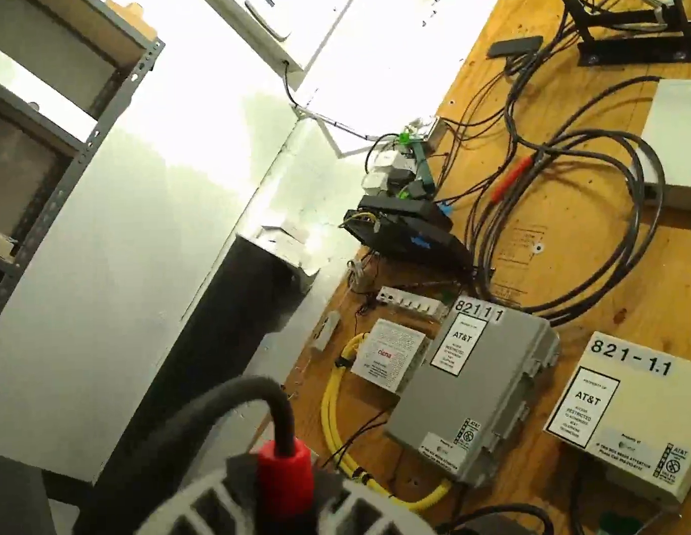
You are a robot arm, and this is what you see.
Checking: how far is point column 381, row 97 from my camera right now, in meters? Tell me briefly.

Maybe 2.16 metres.

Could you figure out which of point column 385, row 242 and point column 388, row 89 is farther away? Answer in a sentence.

Point column 388, row 89 is the farther one.

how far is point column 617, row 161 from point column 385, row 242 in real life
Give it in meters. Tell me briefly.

About 0.58 metres, straight-line.

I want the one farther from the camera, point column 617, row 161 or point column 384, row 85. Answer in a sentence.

I'd go with point column 384, row 85.

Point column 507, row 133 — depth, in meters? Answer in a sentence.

I'd say 1.55 metres.

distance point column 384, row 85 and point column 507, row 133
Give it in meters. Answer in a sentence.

That's roughly 0.82 metres.

